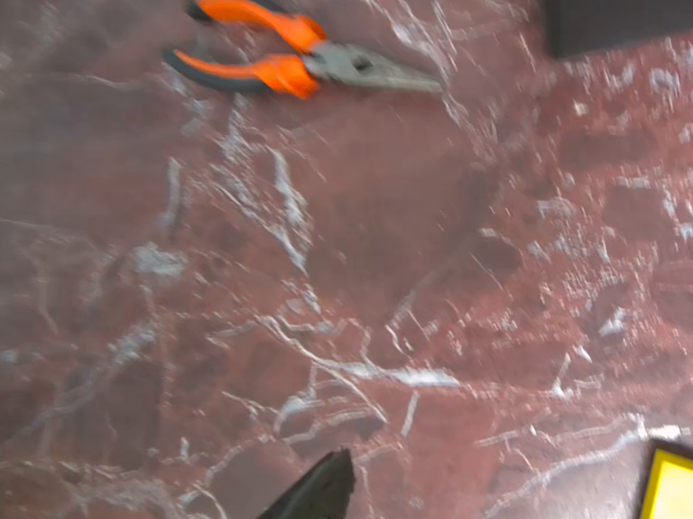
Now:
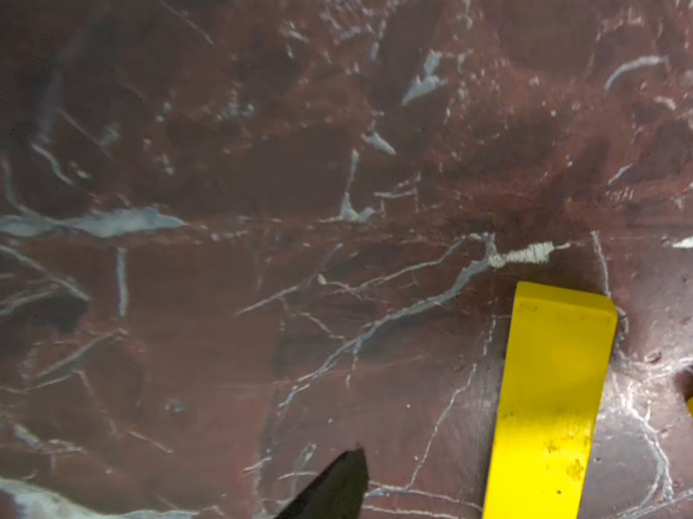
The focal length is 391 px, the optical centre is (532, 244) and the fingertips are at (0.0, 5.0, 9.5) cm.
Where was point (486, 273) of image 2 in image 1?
[635, 441]
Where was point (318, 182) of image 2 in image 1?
[543, 370]
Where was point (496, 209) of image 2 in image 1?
[646, 401]
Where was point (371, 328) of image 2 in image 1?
[557, 466]
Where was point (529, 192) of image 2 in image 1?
[667, 394]
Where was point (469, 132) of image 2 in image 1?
[635, 354]
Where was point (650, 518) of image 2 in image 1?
out of view
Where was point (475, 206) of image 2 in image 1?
[633, 398]
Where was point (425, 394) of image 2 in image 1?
out of view
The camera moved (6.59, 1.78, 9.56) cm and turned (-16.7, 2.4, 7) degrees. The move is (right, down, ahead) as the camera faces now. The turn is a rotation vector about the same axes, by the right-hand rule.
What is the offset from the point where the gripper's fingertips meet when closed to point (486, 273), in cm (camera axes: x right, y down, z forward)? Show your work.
Match in image 1: (635, 441)
Lens distortion: small
Without the rotation = (635, 441) rotated by (16.7, -2.4, -7) degrees = (624, 301)
Shift in x = 624 - 486 = 138 px
Pixels from centre = 624 - 532 = 92 px
Depth = (focal length · move right - pixels from centre · move ahead) / shift = (391 · 6.59 - 92 · 9.56) / 138 = (2576.69 - 879.52) / 138 = 1697.17 / 138 = 12.3 cm
Right of the camera = (x - centre x) · depth / focal length = (486 - 532) · 12.3 / 391 = -1.4 cm
Down from the camera = (y - centre y) · depth / focal length = (273 - 244) · 12.3 / 391 = 0.9 cm
From the fingertips = (right, down, depth) - fingertips = (-1.4, 0.9, 12.3) - (0.0, 5.0, 9.5) = (-1.4, -4.1, 2.8) cm
Between the fingers? no
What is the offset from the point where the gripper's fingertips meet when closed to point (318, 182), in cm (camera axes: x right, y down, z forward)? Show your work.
Match in image 1: (543, 370)
Lens distortion: small
Without the rotation = (543, 370) rotated by (16.7, -2.4, -7) degrees = (534, 251)
Shift in x = 534 - 318 = 216 px
Pixels from centre = 534 - 532 = 2 px
Depth = (focal length · move right - pixels from centre · move ahead) / shift = (391 · 6.59 - 2 · 9.56) / 216 = (2576.69 - 19.12) / 216 = 2557.57 / 216 = 11.8 cm
Right of the camera = (x - centre x) · depth / focal length = (318 - 532) · 11.8 / 391 = -6.5 cm
Down from the camera = (y - centre y) · depth / focal length = (182 - 244) · 11.8 / 391 = -1.9 cm
From the fingertips = (right, down, depth) - fingertips = (-6.5, -1.9, 11.8) - (0.0, 5.0, 9.5) = (-6.5, -6.9, 2.3) cm
Between the fingers? no
